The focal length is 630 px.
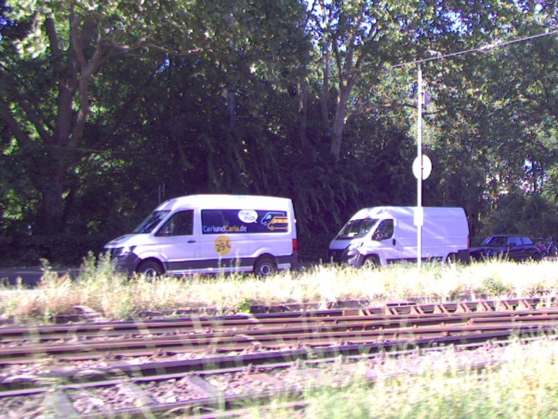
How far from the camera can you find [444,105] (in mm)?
31449

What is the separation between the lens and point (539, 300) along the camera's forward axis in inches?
544

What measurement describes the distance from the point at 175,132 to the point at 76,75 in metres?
4.19

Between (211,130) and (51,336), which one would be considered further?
(211,130)

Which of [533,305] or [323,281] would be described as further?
[323,281]

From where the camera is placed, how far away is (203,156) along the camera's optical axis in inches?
1046

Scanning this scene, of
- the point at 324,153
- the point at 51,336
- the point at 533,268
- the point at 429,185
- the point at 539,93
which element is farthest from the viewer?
the point at 539,93

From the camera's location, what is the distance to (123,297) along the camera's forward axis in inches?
414

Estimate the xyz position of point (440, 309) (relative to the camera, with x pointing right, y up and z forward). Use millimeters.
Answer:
(3063, -1807, 11747)

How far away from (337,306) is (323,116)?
64.6ft

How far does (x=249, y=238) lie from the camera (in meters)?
19.4

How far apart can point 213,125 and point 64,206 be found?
6935 mm

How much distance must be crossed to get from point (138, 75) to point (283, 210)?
9.70 m

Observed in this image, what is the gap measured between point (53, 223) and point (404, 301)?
15376 mm

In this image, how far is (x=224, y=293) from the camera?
11274mm

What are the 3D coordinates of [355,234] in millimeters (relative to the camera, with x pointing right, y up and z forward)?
(2706, -843, 21977)

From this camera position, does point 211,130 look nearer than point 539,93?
Yes

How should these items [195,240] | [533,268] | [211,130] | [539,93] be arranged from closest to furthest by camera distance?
[533,268]
[195,240]
[211,130]
[539,93]

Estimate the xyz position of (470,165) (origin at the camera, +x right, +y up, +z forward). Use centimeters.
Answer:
(973, 213, 3148)

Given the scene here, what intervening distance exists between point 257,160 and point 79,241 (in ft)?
29.6

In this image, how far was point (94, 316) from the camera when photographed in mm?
9982

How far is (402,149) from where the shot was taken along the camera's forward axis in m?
31.1

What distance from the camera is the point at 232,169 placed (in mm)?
26449
